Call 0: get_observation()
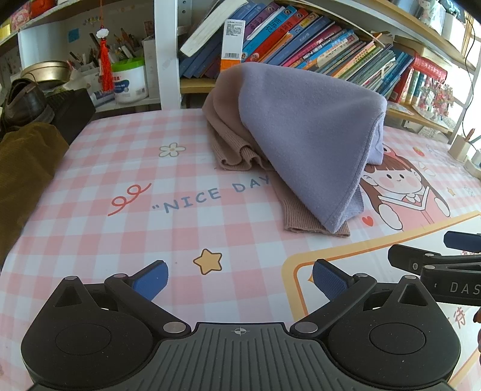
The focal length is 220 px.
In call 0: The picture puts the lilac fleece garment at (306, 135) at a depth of 22.7 centimetres.
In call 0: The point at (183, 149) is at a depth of 30.7 centimetres.
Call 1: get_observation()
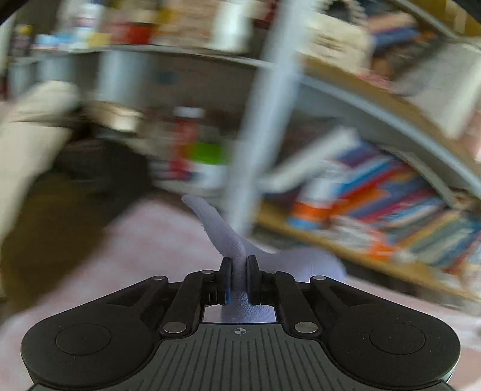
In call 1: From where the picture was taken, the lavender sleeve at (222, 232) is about 15.7 centimetres away.
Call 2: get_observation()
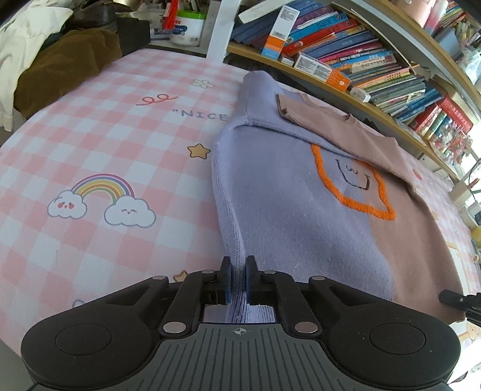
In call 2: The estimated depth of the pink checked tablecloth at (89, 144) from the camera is 19.6 centimetres.
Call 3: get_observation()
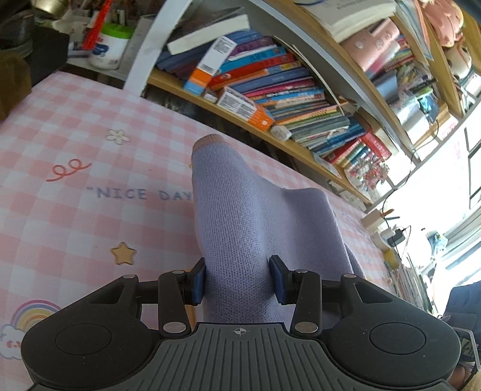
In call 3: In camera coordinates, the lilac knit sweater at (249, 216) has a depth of 14.7 centimetres.
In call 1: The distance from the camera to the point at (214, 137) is 50.5 centimetres.
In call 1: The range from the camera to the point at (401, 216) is 39.9 centimetres.
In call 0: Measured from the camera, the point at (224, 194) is 24.9 centimetres away.
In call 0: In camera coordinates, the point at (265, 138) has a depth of 24.3 centimetres.
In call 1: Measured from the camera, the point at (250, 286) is 10.0 centimetres away.
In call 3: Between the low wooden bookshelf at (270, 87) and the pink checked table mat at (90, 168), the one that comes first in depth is the pink checked table mat.
